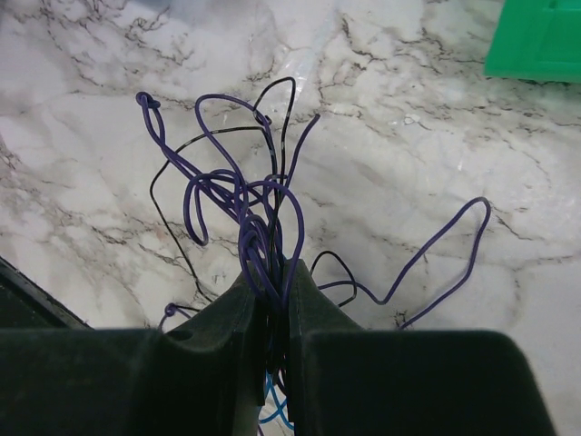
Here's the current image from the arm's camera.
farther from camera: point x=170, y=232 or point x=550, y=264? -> My answer is point x=170, y=232.
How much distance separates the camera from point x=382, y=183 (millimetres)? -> 181 mm, roughly.
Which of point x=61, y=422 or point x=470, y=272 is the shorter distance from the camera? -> Point x=61, y=422 is the nearer one.
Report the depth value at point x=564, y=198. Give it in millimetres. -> Looks like 157 mm.
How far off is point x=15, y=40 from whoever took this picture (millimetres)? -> 252 mm.
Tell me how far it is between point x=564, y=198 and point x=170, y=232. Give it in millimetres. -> I get 210 mm.
